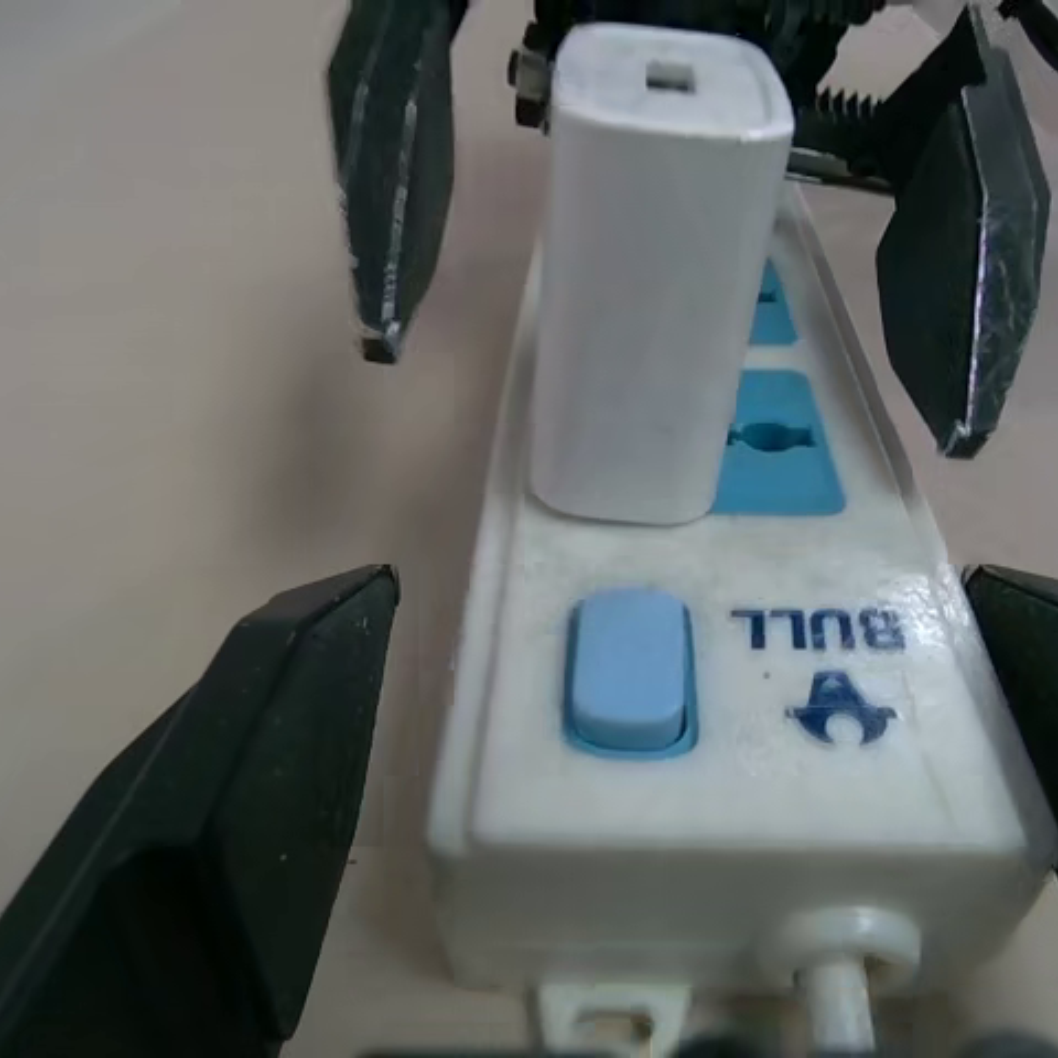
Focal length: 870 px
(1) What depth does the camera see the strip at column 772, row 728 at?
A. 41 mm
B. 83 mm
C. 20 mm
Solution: B
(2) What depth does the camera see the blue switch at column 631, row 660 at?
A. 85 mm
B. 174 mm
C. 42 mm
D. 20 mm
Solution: A
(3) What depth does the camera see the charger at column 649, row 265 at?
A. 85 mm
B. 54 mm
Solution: A
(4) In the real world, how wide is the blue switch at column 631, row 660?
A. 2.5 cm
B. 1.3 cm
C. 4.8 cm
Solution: B
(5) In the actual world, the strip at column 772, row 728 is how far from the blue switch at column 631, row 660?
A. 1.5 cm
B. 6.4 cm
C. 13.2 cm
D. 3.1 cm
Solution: A
